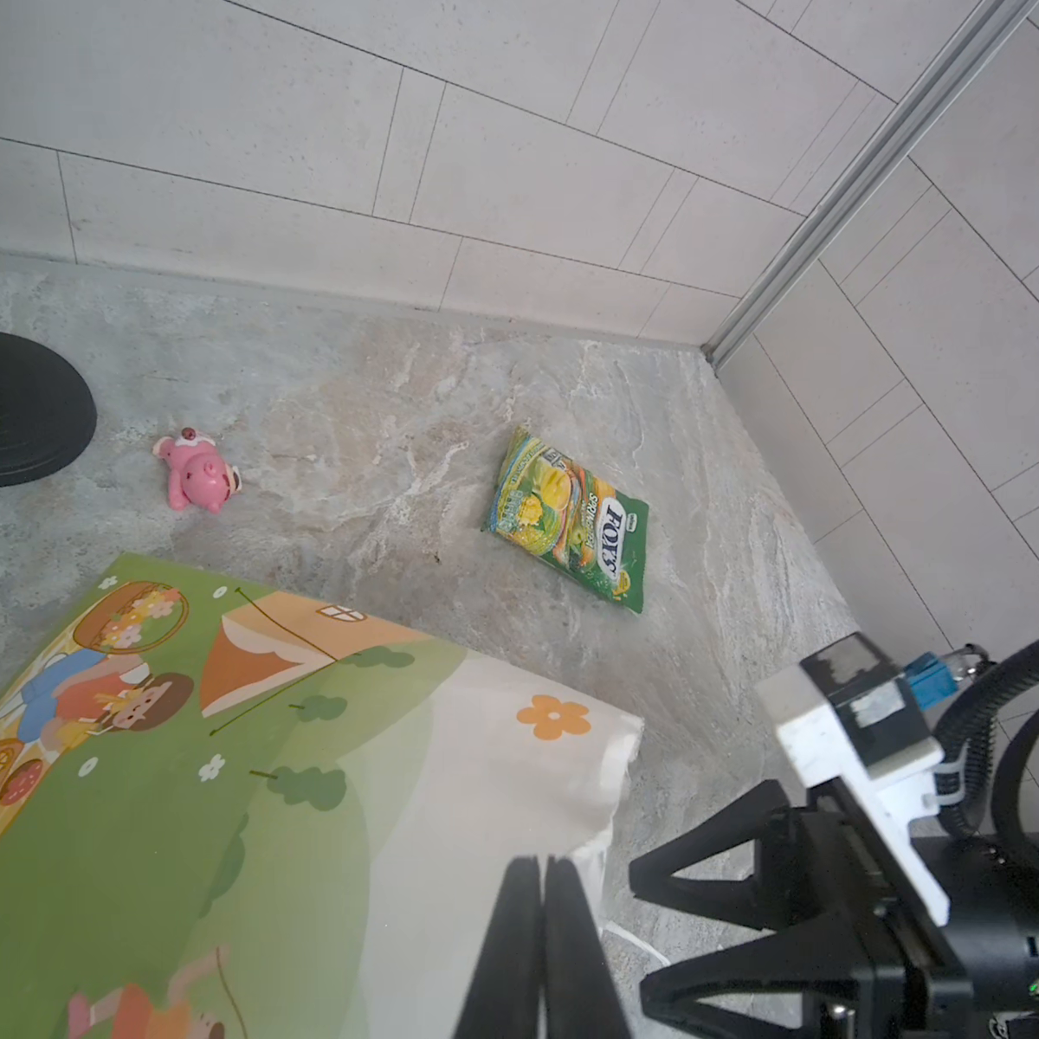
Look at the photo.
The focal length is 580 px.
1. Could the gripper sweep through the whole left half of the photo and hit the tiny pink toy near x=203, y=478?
yes
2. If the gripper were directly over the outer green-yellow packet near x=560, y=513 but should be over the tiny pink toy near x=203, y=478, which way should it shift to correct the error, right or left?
left
